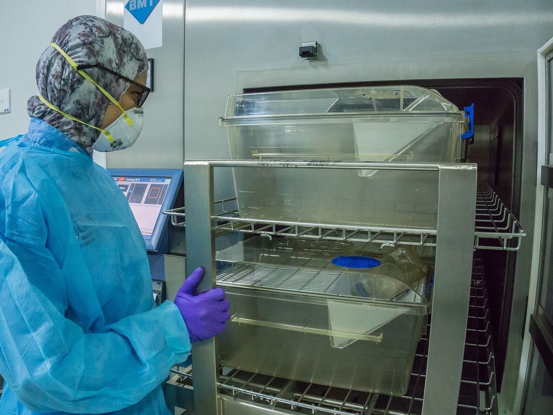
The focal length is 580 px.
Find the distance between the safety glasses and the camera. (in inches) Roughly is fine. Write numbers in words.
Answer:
forty-four inches
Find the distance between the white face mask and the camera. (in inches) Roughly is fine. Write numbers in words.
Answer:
forty-six inches
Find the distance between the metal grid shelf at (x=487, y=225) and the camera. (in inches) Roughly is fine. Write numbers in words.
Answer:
fifty-one inches
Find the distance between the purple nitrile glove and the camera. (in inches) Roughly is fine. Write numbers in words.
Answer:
forty-three inches
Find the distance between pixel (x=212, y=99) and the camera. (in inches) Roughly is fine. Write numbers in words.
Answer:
fifty-nine inches
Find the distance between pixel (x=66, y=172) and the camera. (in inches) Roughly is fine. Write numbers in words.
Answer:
forty-three inches
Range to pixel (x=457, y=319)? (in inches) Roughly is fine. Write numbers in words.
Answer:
thirty-seven inches
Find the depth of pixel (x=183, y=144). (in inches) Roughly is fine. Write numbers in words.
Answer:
sixty-two inches
